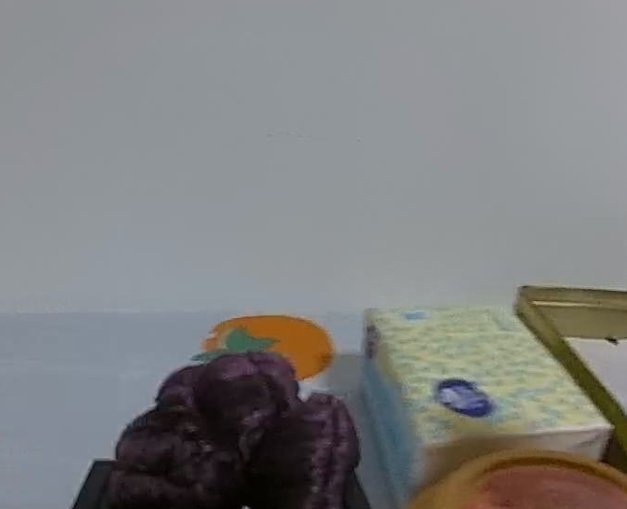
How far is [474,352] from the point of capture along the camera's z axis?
0.262 m

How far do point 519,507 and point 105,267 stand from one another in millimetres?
328

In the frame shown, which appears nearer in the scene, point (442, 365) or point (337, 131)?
point (442, 365)

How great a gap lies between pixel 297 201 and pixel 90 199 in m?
0.144

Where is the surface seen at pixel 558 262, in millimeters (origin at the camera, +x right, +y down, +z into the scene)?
(197, 1, 431)

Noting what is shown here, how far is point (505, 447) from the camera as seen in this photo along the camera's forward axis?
0.673 feet

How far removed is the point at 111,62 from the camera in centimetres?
35.2

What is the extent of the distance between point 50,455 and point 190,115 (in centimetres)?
23.4

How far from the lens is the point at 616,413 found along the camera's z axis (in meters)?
0.223

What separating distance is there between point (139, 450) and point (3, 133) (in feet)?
1.140

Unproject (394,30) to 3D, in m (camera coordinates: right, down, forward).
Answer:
(0.058, -0.151, 0.365)

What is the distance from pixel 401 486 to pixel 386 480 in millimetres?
28

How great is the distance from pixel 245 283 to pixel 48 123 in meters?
0.182

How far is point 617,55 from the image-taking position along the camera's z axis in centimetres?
37.8

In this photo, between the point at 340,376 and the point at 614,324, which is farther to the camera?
the point at 614,324

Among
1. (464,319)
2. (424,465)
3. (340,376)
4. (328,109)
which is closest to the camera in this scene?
(424,465)

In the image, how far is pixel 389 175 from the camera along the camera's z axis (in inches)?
15.64

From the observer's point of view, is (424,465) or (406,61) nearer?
(424,465)

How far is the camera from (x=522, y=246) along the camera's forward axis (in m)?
0.424

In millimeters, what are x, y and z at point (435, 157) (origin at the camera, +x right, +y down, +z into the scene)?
(87, -69, 396)

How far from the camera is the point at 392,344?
271 mm

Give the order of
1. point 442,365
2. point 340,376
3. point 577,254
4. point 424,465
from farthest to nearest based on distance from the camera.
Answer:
1. point 577,254
2. point 340,376
3. point 442,365
4. point 424,465

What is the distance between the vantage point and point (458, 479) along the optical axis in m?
0.174
